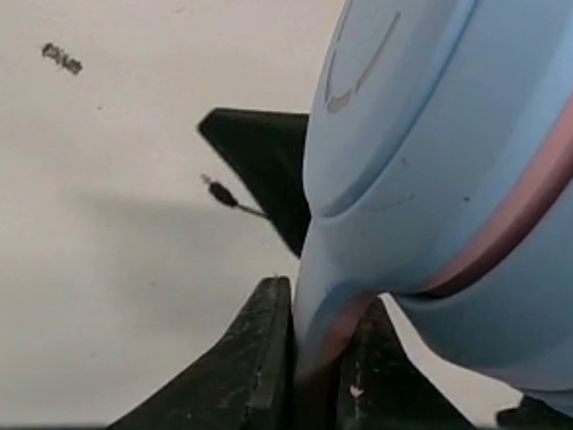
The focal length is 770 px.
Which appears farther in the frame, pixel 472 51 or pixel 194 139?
pixel 194 139

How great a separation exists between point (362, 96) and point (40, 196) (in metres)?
0.41

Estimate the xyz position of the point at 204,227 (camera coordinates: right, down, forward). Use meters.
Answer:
(-0.059, 0.009, 0.576)

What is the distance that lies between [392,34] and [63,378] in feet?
1.39

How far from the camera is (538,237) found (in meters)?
0.08

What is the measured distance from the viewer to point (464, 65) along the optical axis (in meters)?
0.08

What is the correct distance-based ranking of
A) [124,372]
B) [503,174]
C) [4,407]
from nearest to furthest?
[503,174] < [4,407] < [124,372]

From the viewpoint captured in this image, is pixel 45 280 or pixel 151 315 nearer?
pixel 45 280

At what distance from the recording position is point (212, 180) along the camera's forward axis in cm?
59.0

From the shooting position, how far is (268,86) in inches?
25.65

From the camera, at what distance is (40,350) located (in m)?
0.47

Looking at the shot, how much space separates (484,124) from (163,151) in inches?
19.50

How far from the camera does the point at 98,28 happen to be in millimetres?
542

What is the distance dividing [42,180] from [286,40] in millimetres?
273

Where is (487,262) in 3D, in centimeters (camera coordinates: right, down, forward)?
(2.4, 0.6, 8.9)

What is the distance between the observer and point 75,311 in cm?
49.4

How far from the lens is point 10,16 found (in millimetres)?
498

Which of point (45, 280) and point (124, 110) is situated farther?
point (124, 110)

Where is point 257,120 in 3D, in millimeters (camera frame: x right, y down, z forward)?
(-13, -43, 356)

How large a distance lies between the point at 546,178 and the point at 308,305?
0.161 ft

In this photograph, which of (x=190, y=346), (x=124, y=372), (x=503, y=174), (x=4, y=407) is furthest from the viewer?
(x=190, y=346)

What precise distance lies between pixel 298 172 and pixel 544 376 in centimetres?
27.4

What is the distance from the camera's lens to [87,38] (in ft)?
1.75
